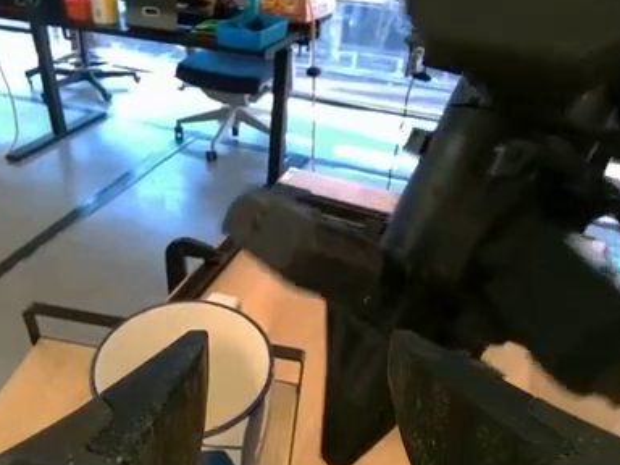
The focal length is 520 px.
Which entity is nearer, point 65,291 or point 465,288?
point 465,288

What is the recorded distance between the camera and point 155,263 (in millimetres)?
2061

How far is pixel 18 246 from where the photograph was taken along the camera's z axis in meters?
2.044

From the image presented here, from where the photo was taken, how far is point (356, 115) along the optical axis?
343.3 centimetres

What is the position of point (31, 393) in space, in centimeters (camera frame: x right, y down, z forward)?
(-18.8, 10.9, 32.8)

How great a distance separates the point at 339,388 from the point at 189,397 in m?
0.148

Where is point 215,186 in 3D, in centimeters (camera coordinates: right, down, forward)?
(-48.2, -23.1, 262.1)

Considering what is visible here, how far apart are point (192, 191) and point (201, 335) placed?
252.6 cm

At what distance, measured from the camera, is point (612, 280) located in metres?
0.180

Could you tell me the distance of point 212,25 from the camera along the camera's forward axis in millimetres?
1999

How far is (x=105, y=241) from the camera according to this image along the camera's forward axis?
2149mm

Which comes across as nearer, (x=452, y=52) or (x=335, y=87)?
(x=452, y=52)

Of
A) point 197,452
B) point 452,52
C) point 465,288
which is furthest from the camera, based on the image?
point 465,288

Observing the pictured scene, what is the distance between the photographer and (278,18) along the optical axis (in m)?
2.130

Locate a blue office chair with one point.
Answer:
(236, 67)

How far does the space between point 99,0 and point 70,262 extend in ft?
3.520

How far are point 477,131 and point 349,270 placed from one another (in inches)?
2.79

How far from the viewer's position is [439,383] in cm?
8.4
